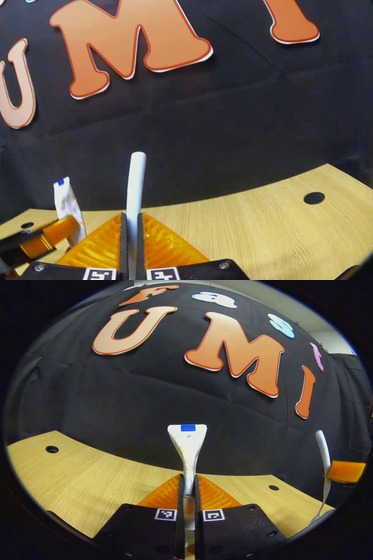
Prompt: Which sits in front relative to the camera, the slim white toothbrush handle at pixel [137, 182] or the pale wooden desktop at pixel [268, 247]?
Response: slim white toothbrush handle

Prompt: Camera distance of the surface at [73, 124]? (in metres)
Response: 0.423

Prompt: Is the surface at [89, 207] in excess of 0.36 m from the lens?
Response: yes

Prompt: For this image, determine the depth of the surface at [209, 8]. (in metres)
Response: 0.309

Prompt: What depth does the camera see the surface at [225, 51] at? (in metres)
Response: 0.343

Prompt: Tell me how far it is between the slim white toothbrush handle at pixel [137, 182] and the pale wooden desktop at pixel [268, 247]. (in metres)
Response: 0.267

